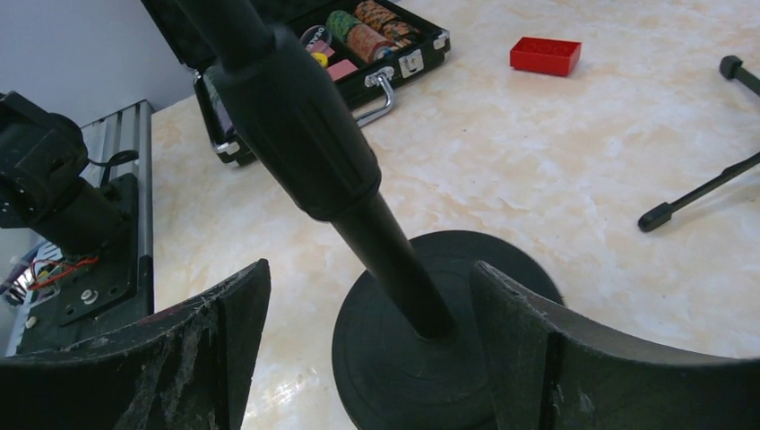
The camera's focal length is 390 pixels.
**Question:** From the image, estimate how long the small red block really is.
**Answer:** Roughly 6.8 centimetres.

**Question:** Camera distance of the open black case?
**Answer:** Roughly 43.6 centimetres.

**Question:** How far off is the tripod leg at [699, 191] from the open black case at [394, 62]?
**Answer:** Roughly 30.9 centimetres.

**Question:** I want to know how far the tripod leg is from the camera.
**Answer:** Roughly 26.2 centimetres.

